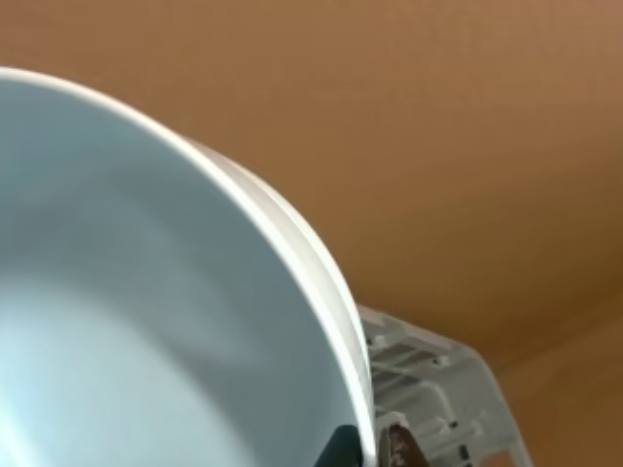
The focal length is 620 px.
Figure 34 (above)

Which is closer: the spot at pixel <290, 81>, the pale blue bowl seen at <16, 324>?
The pale blue bowl seen at <16, 324>.

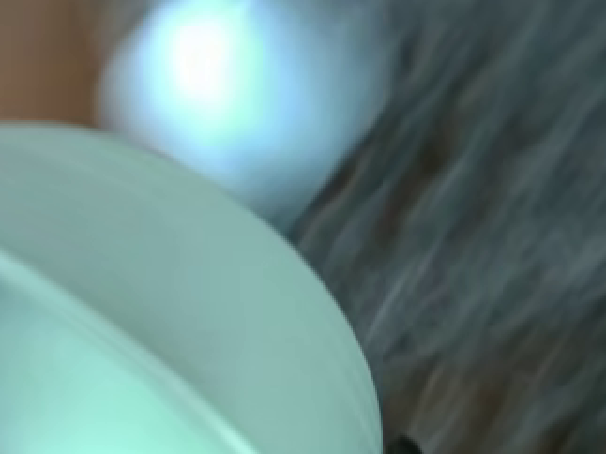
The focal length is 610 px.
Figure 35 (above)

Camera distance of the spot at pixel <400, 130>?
~347 mm.

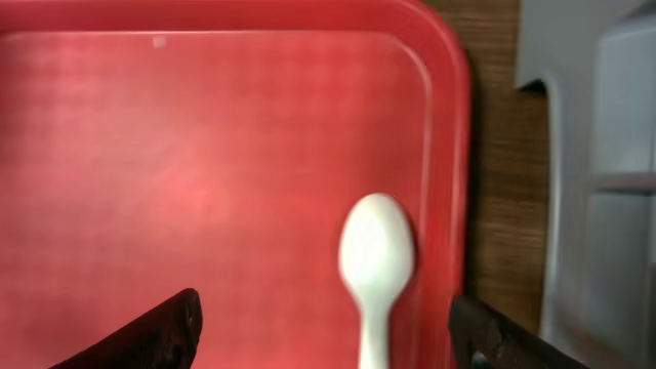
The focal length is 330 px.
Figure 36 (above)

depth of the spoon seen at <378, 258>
~154 mm.

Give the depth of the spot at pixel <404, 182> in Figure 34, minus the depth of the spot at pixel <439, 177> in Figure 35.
-53 mm.

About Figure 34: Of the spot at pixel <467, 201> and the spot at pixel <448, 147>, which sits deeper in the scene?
The spot at pixel <467, 201>.

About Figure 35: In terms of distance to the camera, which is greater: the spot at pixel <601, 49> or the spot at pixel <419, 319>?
The spot at pixel <601, 49>.

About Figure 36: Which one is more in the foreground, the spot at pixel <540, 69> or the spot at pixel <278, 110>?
The spot at pixel <540, 69>.

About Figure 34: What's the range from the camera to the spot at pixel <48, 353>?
~148 mm.

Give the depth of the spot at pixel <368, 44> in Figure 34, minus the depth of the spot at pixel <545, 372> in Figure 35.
-86 mm.

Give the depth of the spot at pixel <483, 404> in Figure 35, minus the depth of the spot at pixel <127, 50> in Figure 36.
101 mm.

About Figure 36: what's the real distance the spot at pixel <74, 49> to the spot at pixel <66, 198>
~88 mm.

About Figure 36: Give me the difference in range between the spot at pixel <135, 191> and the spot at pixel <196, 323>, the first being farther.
~91 mm.

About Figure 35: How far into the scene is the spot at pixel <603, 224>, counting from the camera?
~319 mm.

